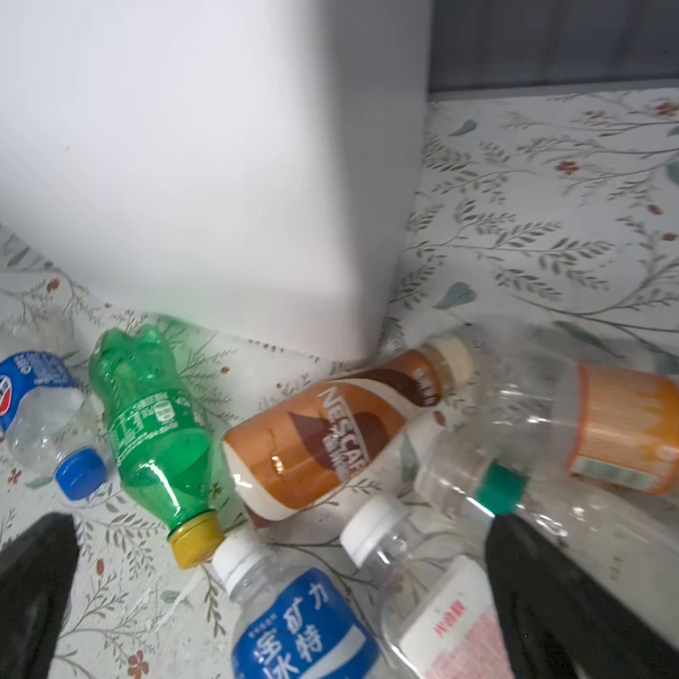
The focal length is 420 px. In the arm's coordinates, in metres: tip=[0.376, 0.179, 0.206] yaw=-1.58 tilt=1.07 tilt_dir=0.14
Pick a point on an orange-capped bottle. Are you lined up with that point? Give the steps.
Orange-capped bottle: pixel (647, 430)
Spot straight below the gripper: (355, 568)
Error right in the image ≈ 0.146 m
Error up in the image ≈ 0.048 m
Image right, in the arm's axes = (cos(yaw), sin(yaw)) = (cos(-1.58), sin(-1.58)) = (-0.009, -1.000)
Image up, in the arm's axes = (-sin(yaw), cos(yaw)) = (1.000, -0.009)
Move = error right × image right + error up × image up = 0.146 × (-0.009, -1.000) + 0.048 × (1.000, -0.009) = (0.047, -0.146) m
Target = tip + move = (0.376, 0.179) + (0.047, -0.146) = (0.423, 0.033) m
Length of the move = √(0.047² + (-0.146)²) = 0.153 m
Lined up (within 0.02 m)? 0.153 ≥ 0.02, so no
